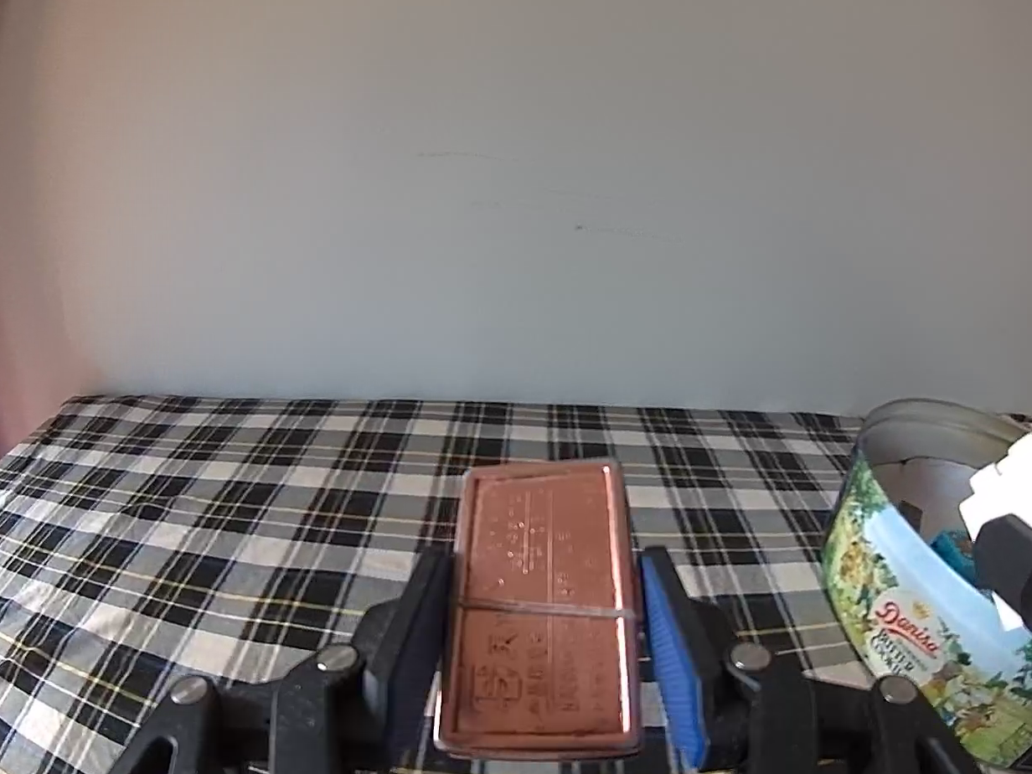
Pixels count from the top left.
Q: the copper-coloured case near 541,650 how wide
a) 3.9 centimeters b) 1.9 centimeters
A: a)
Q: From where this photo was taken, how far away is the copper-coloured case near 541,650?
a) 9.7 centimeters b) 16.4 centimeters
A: a)
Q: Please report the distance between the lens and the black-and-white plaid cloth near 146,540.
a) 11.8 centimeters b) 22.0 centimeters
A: b)
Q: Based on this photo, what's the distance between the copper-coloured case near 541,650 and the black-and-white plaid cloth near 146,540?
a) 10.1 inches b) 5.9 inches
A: a)
